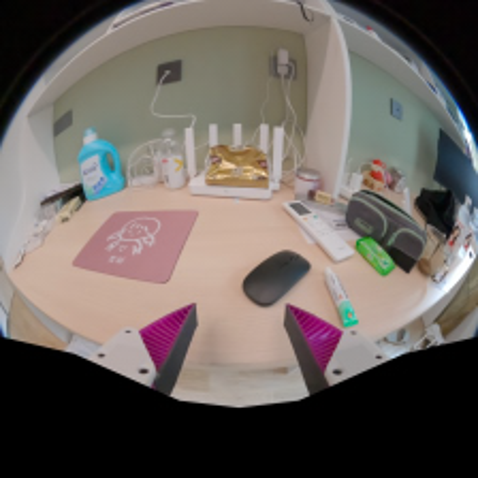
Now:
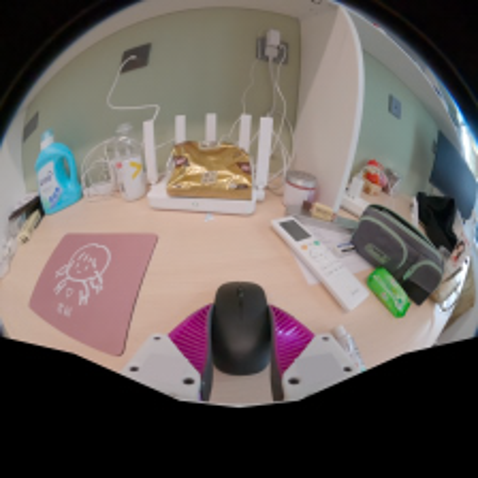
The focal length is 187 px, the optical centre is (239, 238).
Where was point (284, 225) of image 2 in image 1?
[292, 205]
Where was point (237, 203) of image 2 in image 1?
[258, 191]
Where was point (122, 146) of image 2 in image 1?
[165, 146]
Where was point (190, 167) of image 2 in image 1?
[223, 164]
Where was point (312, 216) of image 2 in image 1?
[316, 201]
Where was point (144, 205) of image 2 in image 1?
[184, 193]
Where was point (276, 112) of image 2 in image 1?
[288, 120]
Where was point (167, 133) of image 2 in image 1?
[202, 137]
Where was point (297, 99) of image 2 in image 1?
[306, 109]
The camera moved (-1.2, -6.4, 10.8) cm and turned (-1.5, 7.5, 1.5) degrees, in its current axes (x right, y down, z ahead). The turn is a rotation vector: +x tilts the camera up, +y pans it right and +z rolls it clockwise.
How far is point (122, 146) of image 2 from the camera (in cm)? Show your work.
In image 1: (165, 146)
Lens distortion: too large to triangulate
Depth by eye ≈ 30.6 cm
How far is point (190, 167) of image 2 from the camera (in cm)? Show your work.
In image 1: (223, 164)
Lens distortion: too large to triangulate
Depth by eye ≈ 31.8 cm
